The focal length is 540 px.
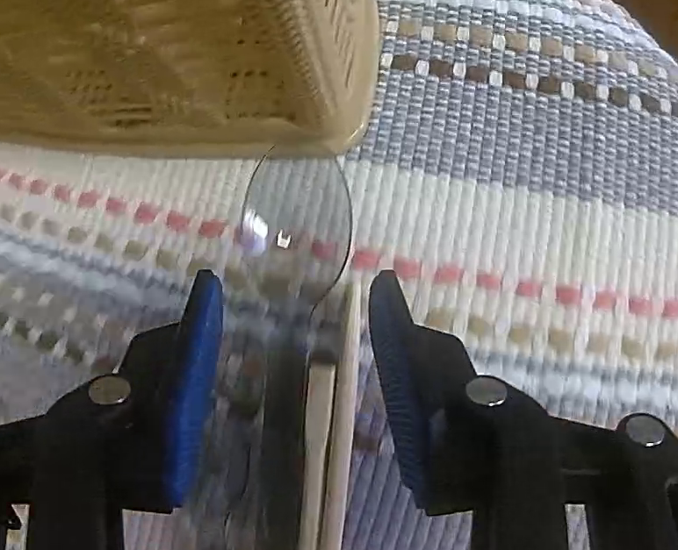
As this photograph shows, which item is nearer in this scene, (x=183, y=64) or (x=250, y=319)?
(x=183, y=64)

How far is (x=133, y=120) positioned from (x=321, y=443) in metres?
0.116

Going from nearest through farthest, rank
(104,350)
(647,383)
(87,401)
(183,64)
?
1. (87,401)
2. (183,64)
3. (647,383)
4. (104,350)

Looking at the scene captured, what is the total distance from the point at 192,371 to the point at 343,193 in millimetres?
97

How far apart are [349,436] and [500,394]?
8.8 cm

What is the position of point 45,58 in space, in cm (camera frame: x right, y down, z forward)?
(-7.6, -5.3, 11.6)

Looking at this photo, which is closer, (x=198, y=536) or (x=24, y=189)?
(x=198, y=536)

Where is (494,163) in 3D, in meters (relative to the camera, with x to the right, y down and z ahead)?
(0.050, -0.034, 0.166)

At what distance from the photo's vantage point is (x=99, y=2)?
0.092 metres

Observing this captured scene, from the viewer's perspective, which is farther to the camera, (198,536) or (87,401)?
(198,536)

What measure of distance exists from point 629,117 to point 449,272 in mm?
83

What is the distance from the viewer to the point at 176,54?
116 mm

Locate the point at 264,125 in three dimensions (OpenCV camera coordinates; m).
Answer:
(-0.023, -0.045, 0.159)

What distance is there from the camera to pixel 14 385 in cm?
17.8

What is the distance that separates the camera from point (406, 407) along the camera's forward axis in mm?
87

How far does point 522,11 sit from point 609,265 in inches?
3.71

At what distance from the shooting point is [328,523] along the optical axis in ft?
0.507

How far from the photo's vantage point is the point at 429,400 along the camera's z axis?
80mm

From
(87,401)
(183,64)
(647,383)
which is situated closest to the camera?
(87,401)

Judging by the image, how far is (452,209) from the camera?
0.545 ft

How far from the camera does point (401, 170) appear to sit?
170 mm

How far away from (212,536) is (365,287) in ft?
0.318

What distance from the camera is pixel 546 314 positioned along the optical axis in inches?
6.22
